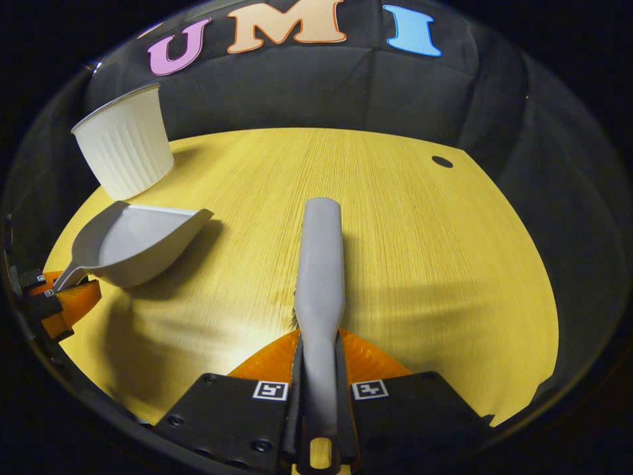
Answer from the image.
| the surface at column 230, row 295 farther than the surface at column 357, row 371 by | 11.1 centimetres |
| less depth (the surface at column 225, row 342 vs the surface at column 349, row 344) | the surface at column 349, row 344 |
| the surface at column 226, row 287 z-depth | 20.1 centimetres |
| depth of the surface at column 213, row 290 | 19.8 centimetres |
